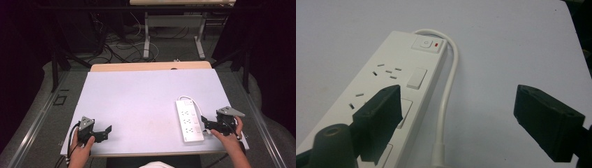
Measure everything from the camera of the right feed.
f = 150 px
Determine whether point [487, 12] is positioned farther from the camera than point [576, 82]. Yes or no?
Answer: yes
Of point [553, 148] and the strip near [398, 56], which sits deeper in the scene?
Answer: the strip near [398, 56]
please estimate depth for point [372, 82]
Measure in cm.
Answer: roughly 16.8 cm
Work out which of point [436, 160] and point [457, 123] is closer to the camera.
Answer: point [436, 160]
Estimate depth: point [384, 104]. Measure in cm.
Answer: roughly 7.6 cm
